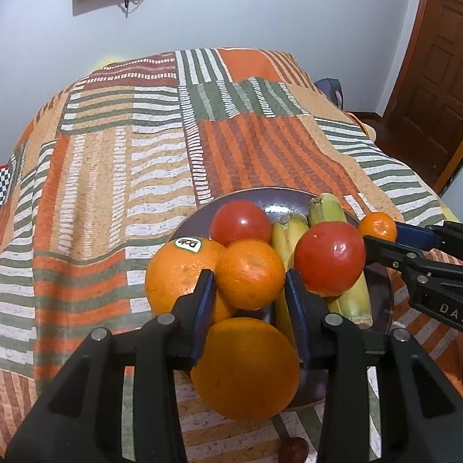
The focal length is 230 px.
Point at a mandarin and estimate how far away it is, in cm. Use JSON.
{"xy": [249, 273], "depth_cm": 10.0}
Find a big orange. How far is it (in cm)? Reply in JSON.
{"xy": [245, 367], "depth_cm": 9.2}
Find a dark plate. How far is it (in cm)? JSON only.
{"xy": [282, 196], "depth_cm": 22.4}
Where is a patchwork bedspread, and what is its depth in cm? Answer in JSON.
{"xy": [131, 169], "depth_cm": 25.4}
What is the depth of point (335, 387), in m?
0.046
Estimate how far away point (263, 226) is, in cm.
17.2
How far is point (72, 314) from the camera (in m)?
0.145
